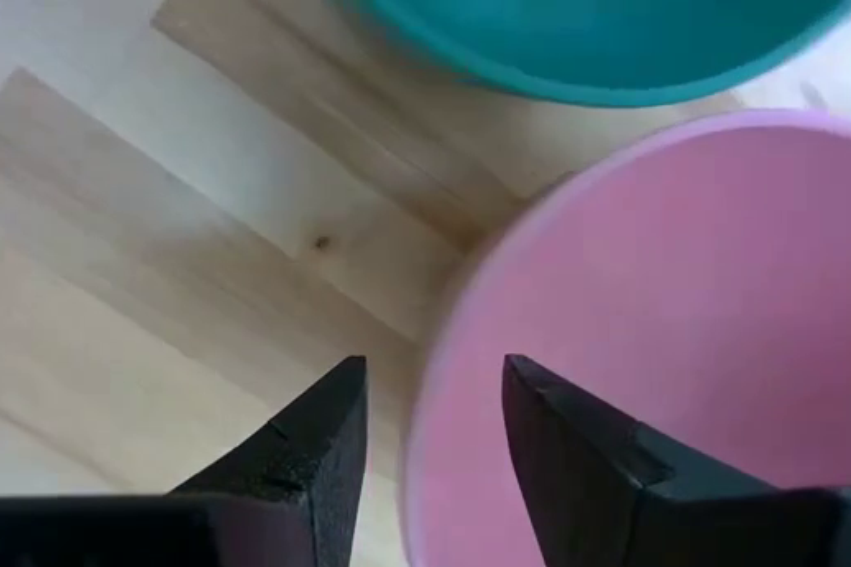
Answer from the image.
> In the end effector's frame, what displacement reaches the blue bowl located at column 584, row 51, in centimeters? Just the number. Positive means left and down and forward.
[-4.3, -6.8, 7.1]
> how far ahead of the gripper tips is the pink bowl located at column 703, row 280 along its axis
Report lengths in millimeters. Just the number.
64
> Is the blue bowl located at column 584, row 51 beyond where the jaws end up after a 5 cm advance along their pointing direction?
Yes.
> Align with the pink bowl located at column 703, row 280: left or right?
right
